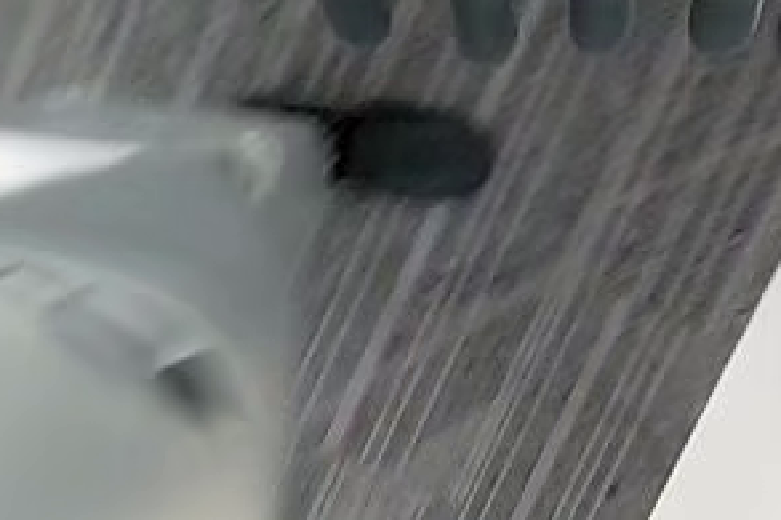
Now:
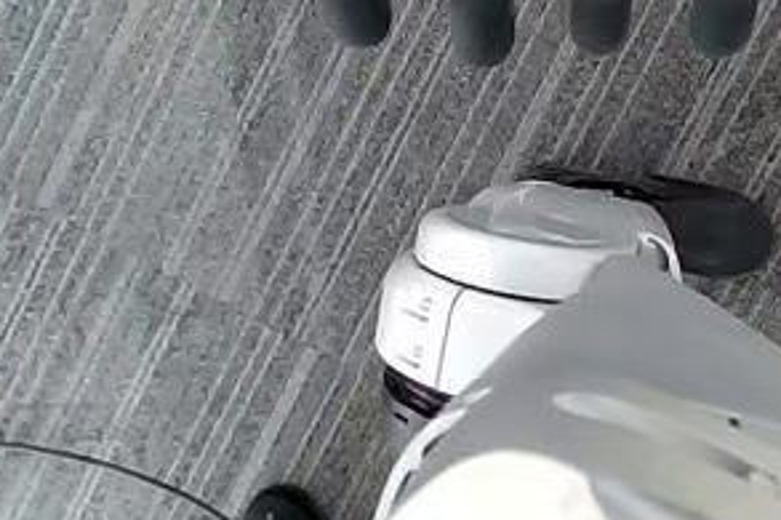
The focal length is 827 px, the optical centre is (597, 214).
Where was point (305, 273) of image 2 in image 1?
hidden
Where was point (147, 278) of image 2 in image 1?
hidden
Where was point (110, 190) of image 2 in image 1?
hidden
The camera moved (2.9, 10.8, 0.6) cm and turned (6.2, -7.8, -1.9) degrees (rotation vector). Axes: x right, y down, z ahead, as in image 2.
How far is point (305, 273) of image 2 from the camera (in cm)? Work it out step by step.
Same point in image 1: hidden, so can't triangulate
Depth ≈ 65.9 cm
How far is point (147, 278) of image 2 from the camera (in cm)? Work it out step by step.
Same point in image 1: hidden, so can't triangulate
Depth ≈ 66.5 cm
